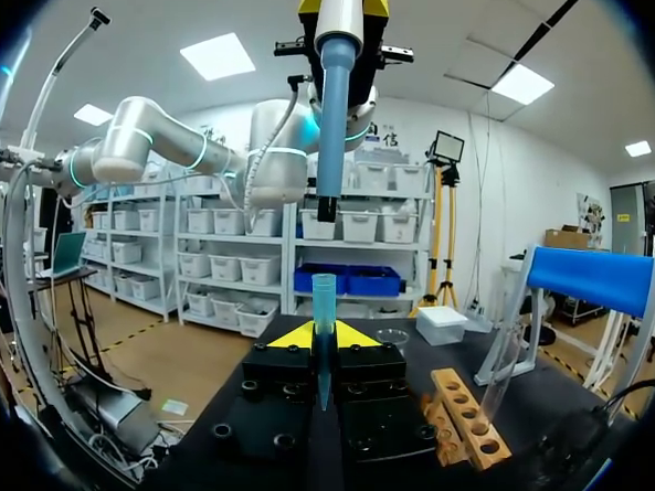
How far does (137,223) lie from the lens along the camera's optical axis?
2213mm

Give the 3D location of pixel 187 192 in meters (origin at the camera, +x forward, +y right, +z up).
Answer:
(1.952, -1.378, 0.512)

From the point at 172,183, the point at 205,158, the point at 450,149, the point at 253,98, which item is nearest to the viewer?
the point at 205,158

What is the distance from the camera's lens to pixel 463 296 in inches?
90.36

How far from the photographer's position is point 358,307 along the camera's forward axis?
6.908ft

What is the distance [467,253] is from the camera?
2282mm

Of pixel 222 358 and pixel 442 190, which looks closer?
pixel 222 358

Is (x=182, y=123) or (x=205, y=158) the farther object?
(x=182, y=123)

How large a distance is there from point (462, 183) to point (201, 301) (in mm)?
3041

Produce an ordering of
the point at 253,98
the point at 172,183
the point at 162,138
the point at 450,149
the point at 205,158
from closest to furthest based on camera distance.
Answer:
the point at 162,138 → the point at 205,158 → the point at 450,149 → the point at 172,183 → the point at 253,98

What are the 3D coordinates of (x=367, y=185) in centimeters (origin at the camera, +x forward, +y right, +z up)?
(184.3, 32.5, 48.6)

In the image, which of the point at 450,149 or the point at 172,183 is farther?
the point at 172,183

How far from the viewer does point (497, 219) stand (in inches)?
88.39

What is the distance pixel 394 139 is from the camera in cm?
229.0

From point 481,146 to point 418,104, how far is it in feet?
3.063

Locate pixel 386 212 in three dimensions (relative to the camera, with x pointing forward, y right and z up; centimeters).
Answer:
(176.2, 45.5, 25.6)

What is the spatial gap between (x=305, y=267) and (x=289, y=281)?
0.377 m

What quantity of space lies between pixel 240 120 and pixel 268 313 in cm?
223.7

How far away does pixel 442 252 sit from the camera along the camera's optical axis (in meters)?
2.276

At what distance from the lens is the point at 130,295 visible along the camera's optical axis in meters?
2.143

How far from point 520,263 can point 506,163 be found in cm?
137.3

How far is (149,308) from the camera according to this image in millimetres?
2030

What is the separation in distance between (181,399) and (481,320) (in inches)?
62.21
